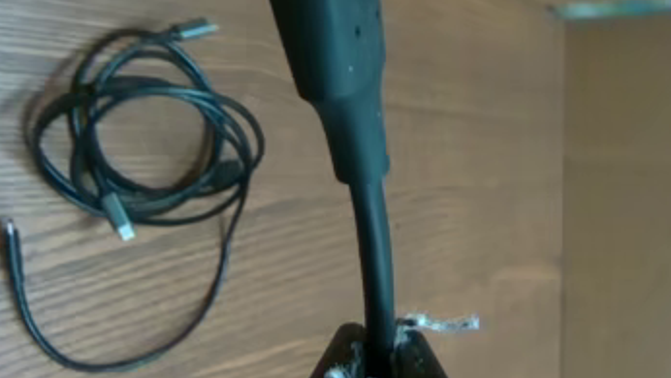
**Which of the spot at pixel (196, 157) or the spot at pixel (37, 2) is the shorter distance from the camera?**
The spot at pixel (37, 2) sits closer.

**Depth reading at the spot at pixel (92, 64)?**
Roughly 15.8 inches from the viewpoint.

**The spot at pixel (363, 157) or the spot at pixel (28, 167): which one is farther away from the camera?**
The spot at pixel (28, 167) lies farther out.

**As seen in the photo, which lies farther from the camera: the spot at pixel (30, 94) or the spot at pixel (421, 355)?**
The spot at pixel (30, 94), I'd say.

